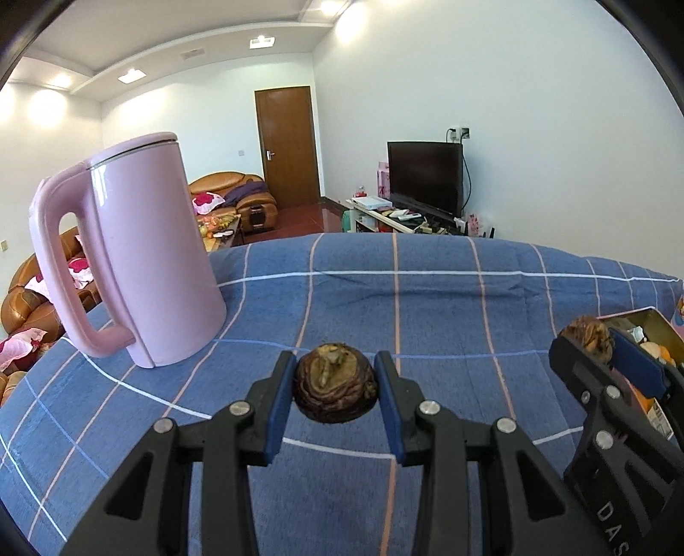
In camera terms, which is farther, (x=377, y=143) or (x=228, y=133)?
(x=228, y=133)

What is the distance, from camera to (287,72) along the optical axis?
118.99 inches

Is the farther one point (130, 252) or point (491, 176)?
point (491, 176)

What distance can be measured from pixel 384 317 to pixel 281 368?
6.39 inches

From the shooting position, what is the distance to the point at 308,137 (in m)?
3.67

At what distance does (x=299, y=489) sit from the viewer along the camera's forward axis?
0.401 ft

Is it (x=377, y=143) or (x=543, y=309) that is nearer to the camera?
(x=543, y=309)

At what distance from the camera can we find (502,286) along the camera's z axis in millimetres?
231

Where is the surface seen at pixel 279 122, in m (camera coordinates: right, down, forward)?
(-0.854, -2.649, 3.410)

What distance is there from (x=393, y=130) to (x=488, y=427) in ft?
7.78

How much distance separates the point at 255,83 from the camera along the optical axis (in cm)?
295.9

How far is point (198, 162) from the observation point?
323.0 centimetres

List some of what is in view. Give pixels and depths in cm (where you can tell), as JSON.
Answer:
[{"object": "tan dried crown", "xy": [334, 383], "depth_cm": 10.0}, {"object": "blue checked tablecloth", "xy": [428, 308], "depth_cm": 24.3}, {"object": "loop handle", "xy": [51, 242]}]

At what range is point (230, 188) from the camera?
3.20 m

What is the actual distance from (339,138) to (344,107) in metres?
0.45

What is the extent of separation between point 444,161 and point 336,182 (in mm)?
2426

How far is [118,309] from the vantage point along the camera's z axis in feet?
0.58

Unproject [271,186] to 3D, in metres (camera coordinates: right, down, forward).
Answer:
(-0.996, -1.685, 3.832)
